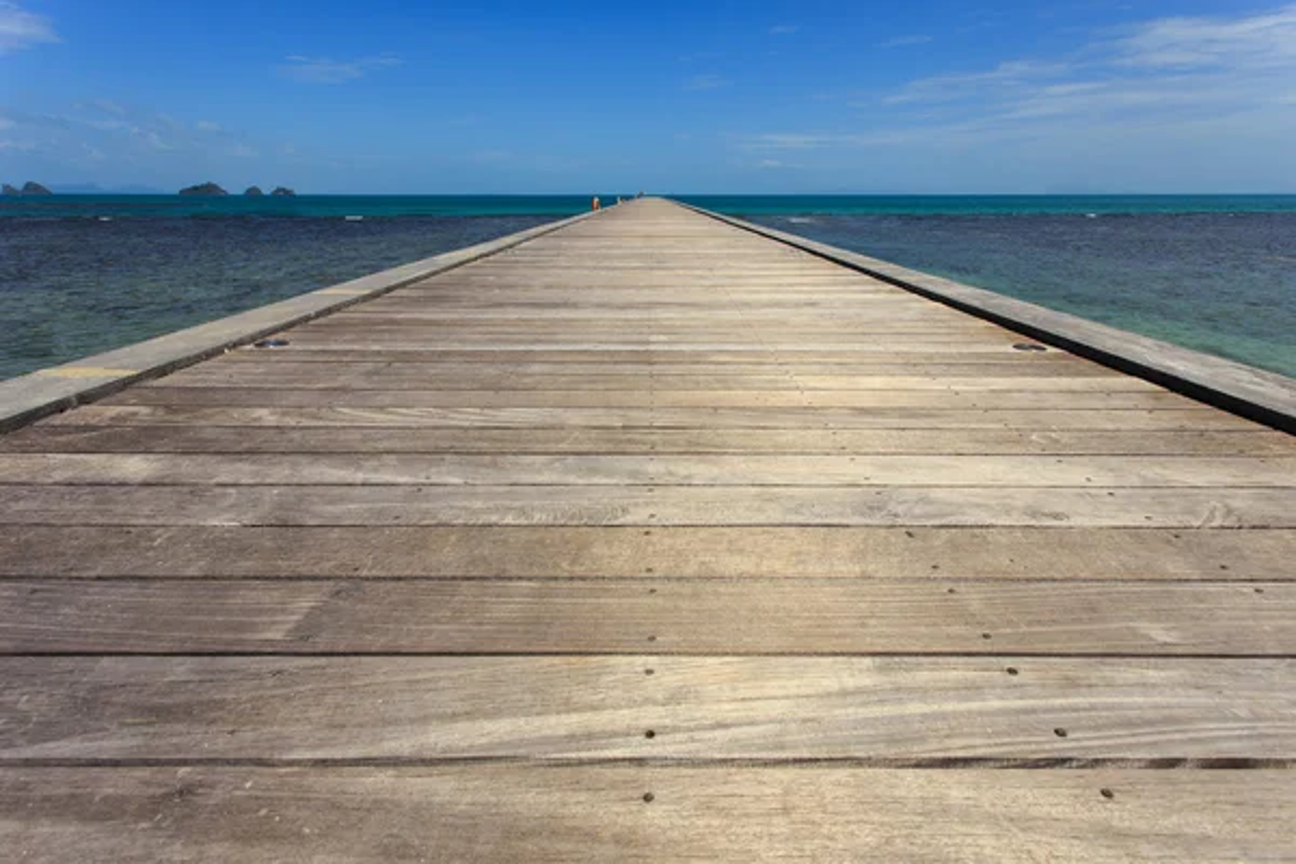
the weathered wooden plank at (651, 422) maximum length:
265 centimeters
